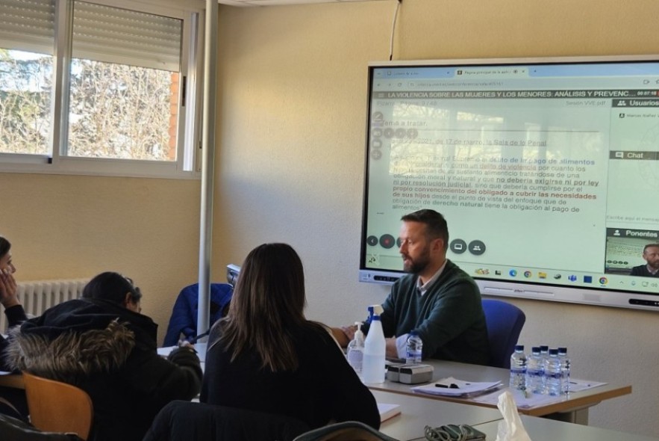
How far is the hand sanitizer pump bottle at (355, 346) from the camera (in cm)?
323.8
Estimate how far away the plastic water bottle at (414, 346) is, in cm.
335.9
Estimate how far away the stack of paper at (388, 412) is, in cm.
257.0
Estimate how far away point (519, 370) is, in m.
3.076
